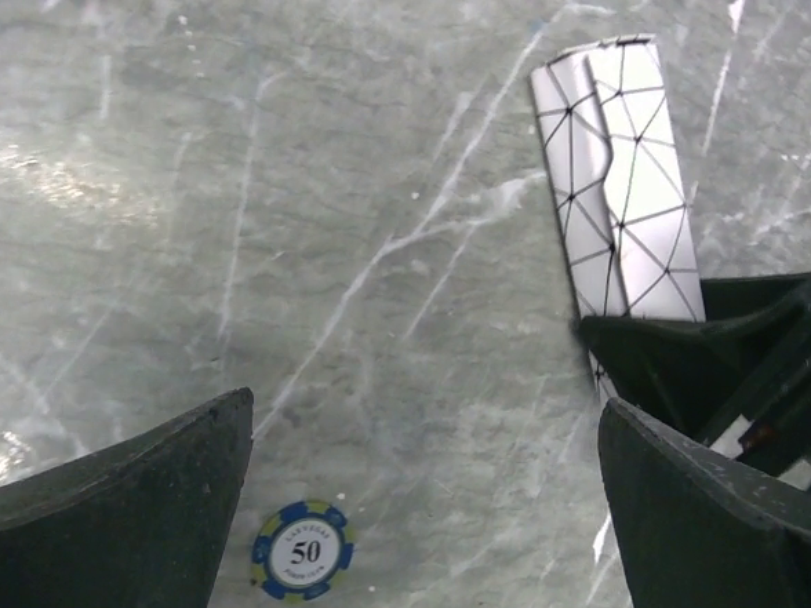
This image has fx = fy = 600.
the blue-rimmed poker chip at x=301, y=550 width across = 1.6 inches
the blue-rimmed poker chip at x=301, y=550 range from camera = 9.1 inches
